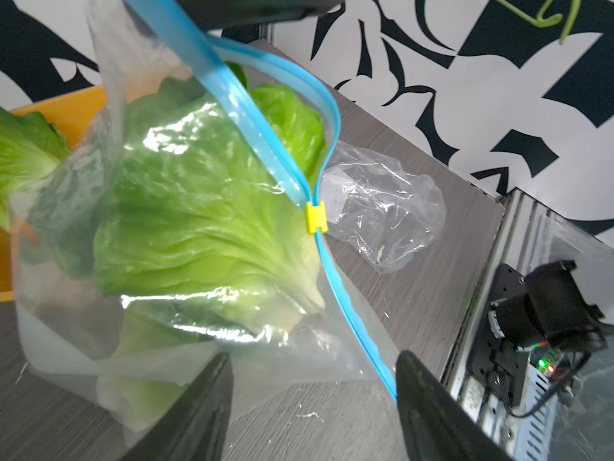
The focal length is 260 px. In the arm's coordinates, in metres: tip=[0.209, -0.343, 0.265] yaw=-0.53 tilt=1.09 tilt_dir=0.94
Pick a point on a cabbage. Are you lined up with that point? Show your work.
Cabbage: at (10, 157)
Where the gripper would land, going straight down: (269, 399)
Gap right in the picture ≈ -0.288 m
Gap up in the picture ≈ 0.191 m
Picture right, in the arm's axes = (cos(yaw), sin(yaw)) = (cos(-0.53), sin(-0.53)) = (0.863, -0.506)
Picture up, in the arm's axes = (-sin(yaw), cos(yaw)) = (0.506, 0.863)
Move = gap right · picture right + gap up · picture up = -0.288 · (0.863, -0.506) + 0.191 · (0.506, 0.863) = (-0.152, 0.311) m
Goal = tip + move = (0.209, -0.343) + (-0.152, 0.311) = (0.057, -0.032) m
Length of the move = √((-0.152)² + 0.311²) = 0.346 m
Lined up (within 0.02 m)? 0.346 ≥ 0.02, so no
